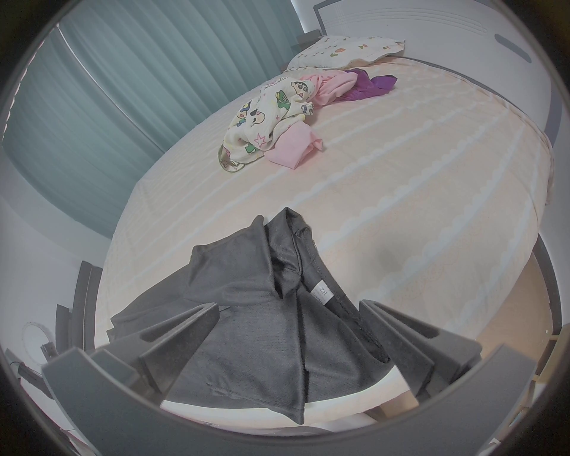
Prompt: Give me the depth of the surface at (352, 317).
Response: approximately 4.9 in

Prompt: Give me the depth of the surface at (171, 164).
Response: approximately 25.0 in

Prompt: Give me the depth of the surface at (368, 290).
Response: approximately 5.3 in

